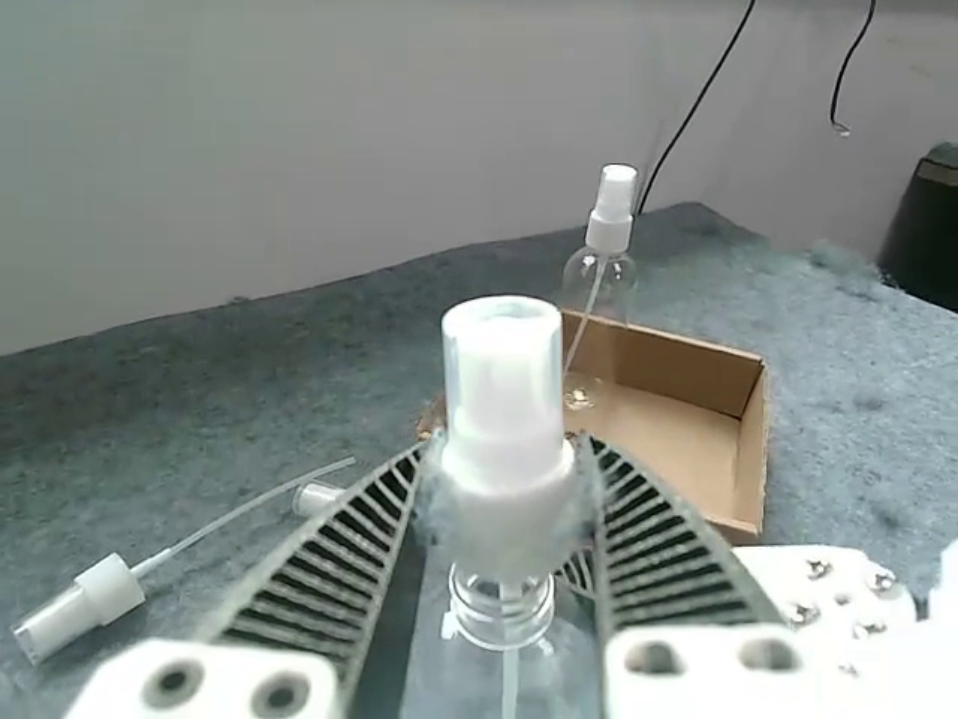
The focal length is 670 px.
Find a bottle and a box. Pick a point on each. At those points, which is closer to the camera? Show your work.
Bottle: pixel (600, 270), depth ~ 37.5 cm
Box: pixel (680, 400), depth ~ 43.1 cm
Depths: 37.5 < 43.1
Answer: bottle
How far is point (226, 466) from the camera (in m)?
0.354
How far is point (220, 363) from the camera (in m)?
0.435
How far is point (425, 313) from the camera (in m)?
0.514
